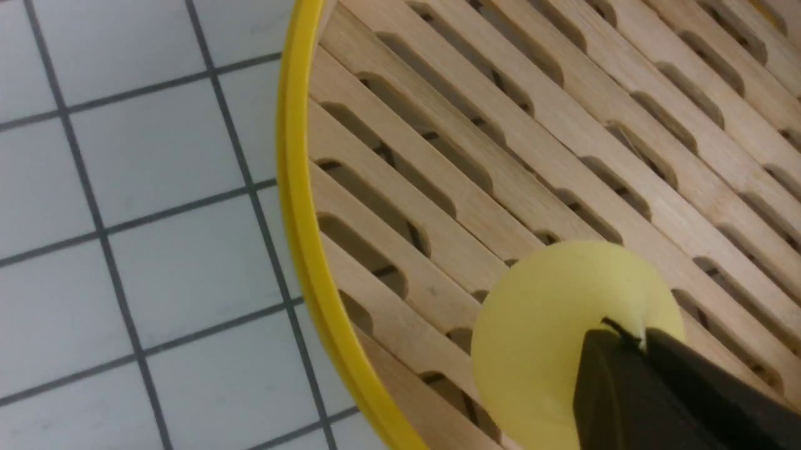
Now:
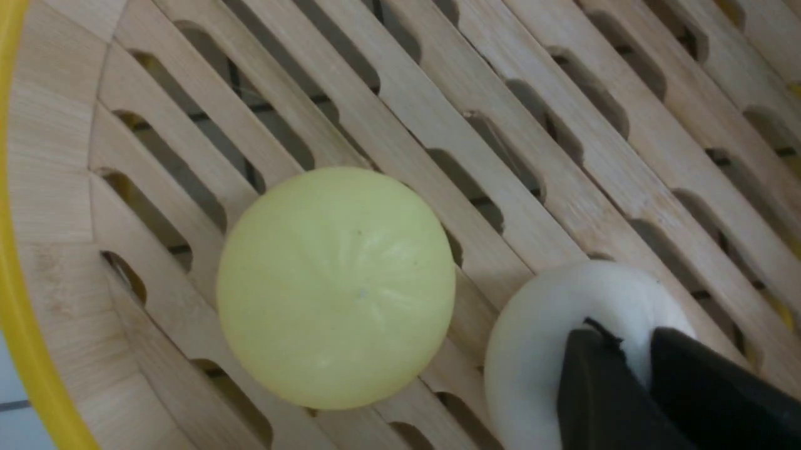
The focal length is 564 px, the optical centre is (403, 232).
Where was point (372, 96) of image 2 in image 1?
[529, 119]
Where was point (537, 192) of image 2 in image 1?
[669, 180]
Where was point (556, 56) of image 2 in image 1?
[662, 70]
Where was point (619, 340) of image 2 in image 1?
on the gripper
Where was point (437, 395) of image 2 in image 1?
hidden
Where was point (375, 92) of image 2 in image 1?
[531, 116]
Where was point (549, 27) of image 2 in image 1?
[654, 48]
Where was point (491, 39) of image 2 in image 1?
[613, 61]
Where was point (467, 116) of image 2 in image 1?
[605, 125]
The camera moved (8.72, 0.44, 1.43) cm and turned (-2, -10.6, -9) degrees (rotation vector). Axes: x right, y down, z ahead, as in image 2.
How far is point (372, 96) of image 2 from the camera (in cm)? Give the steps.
Match in image 1: (529, 119)
Lens distortion: small
Corrected for the turn = (529, 119) rotated by (2, 10.6, 9) degrees = (665, 122)
Parallax in x = 665 - 372 = 293 px
Pixels from centre = 665 - 403 = 262 px
Depth = (focal length · move right - pixels from centre · move ahead) / parallax = (564 · 8.72 - 262 · 1.43) / 293 = (4918.08 - 374.66) / 293 = 4543.42 / 293 = 15.5 cm
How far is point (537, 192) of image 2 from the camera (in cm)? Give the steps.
Match in image 1: (669, 180)
Lens distortion: small
Corrected for the turn = (669, 180) rotated by (2, 10.6, 9) degrees = (819, 209)
Parallax in x = 819 - 537 = 282 px
Pixels from centre = 819 - 403 = 416 px
Depth = (focal length · move right - pixels from centre · move ahead) / parallax = (564 · 8.72 - 416 · 1.43) / 282 = (4918.08 - 594.88) / 282 = 4323.2 / 282 = 15.3 cm
